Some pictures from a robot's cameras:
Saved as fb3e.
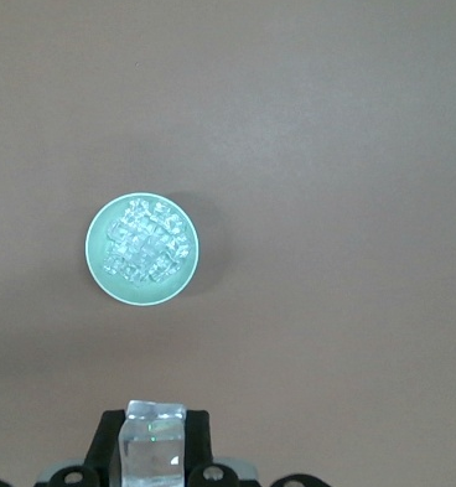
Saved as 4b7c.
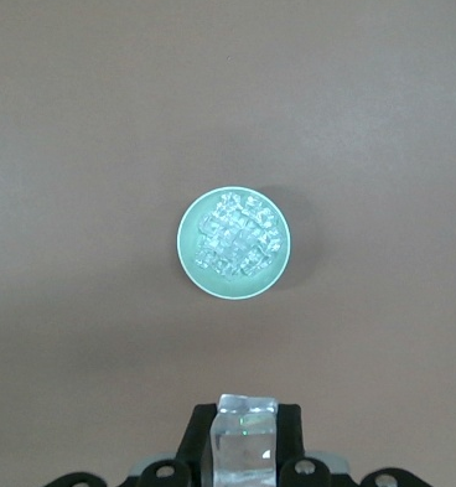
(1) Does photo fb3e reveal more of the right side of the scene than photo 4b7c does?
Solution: Yes.
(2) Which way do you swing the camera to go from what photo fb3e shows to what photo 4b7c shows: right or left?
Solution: Left.
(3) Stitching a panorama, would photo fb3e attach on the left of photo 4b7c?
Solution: No.
